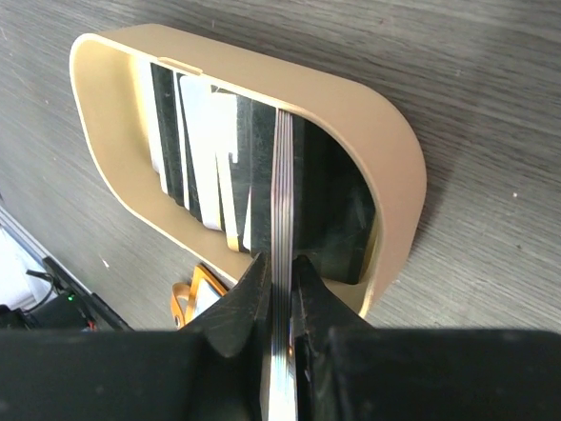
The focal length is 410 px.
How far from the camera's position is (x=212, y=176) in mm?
201

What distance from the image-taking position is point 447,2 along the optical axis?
12.6 cm

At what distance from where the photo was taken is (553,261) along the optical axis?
0.460 ft

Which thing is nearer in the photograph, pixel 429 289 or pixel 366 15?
pixel 366 15

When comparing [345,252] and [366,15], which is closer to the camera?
[366,15]

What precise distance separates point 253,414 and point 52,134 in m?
0.41

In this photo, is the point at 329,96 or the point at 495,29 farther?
the point at 329,96

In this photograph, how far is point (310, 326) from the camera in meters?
0.08

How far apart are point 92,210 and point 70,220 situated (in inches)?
3.47

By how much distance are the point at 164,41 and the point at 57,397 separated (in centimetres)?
18.5

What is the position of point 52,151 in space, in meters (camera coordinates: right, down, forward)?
(-0.229, -0.059, 0.418)

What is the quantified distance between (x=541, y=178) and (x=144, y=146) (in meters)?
0.22

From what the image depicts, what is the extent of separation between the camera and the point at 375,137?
0.14 metres

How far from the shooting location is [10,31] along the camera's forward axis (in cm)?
35.2

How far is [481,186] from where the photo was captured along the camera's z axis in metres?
0.15

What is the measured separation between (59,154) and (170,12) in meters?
0.26

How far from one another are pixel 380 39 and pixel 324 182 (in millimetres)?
55

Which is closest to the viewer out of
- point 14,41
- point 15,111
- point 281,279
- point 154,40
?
point 281,279

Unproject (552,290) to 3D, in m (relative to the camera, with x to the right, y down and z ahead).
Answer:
(0.098, 0.029, 0.145)

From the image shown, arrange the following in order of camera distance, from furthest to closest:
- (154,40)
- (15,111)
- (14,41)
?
(15,111), (14,41), (154,40)

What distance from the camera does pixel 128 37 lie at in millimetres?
188

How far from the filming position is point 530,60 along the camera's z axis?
4.67 inches

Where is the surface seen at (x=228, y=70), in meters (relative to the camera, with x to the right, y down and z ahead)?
(-0.020, -0.055, 0.161)
